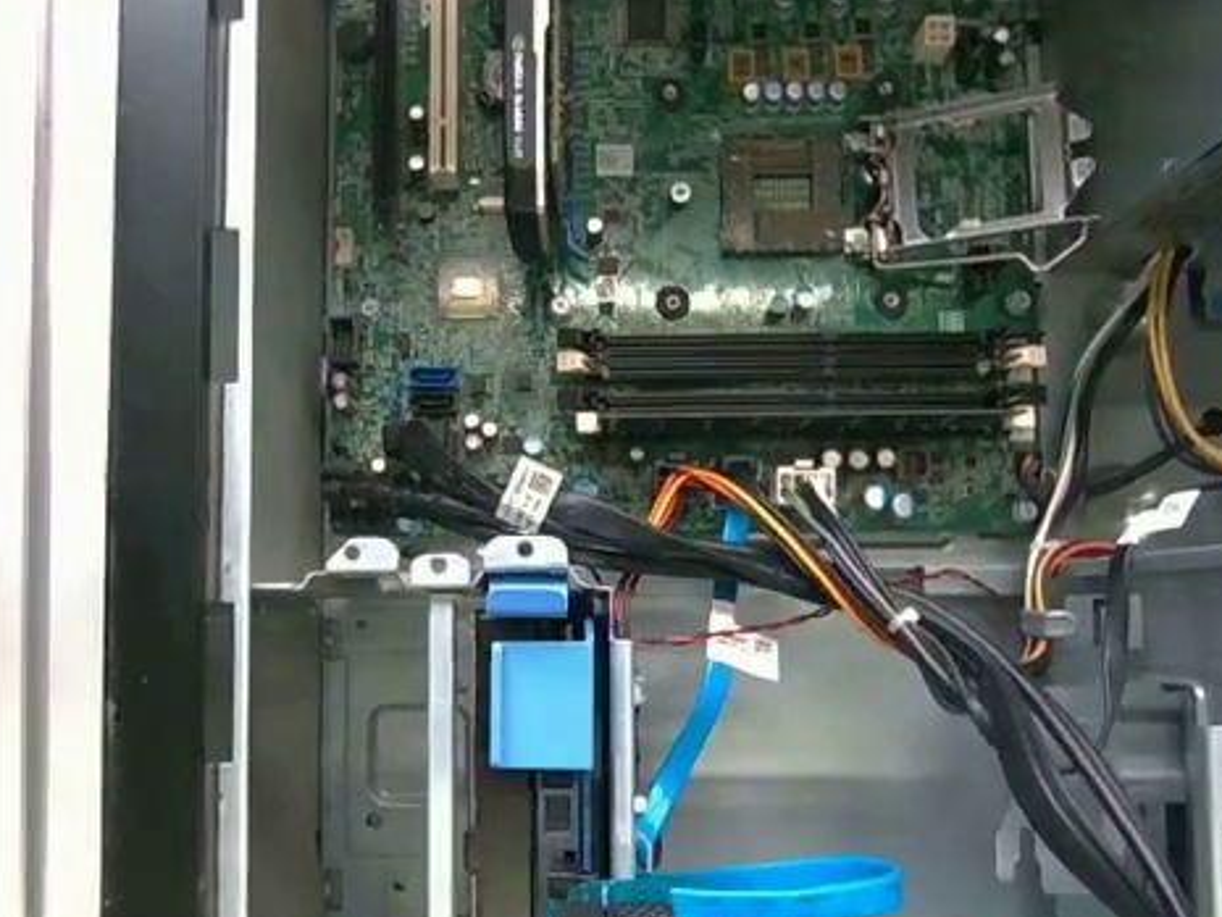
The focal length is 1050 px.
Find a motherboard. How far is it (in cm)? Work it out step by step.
Pixel: (689, 174)
Endpoints: (333, 207), (1029, 225)
Span in pixels = sqrt((1029 - 333)^2 + (225 - 207)^2) = 696 px
Actual span ≈ 23.3 cm
Depth = focal length * actual span / span in pixels = 1050 * 23.3 / 696 = 35.2 cm
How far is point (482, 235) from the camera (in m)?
0.36
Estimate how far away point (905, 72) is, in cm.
36.0
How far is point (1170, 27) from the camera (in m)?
0.29
